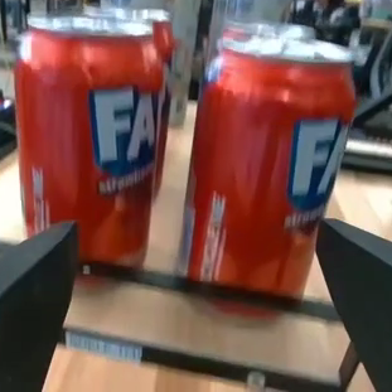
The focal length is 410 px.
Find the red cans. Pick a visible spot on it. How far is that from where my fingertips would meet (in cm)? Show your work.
Where the fingertips would meet: at (202, 239), depth: about 11.0 cm
Red cans: at (265, 165), depth: about 15.6 cm
Forward = object depth - fingertip depth = 15.6 - 11.0 = 4.6 cm
Right of the fingertips: about 2.8 cm
Down from the fingertips: about -2.0 cm
Distance = sqrt(forward^2 + right^2 + down^2) = sqrt(4.6^2 + 2.8^2 + (-2.0)^2) = 5.7 cm
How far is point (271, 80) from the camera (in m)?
0.146
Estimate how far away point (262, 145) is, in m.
0.153
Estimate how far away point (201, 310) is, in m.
0.191
